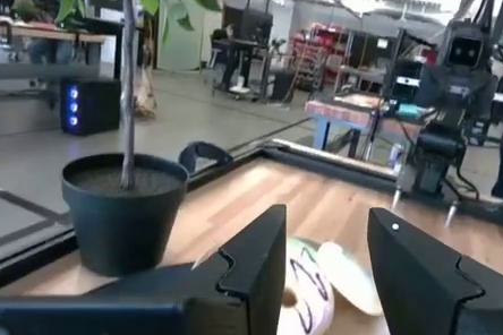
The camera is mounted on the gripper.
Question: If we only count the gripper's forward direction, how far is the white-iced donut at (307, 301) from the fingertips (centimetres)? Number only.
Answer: 16.4

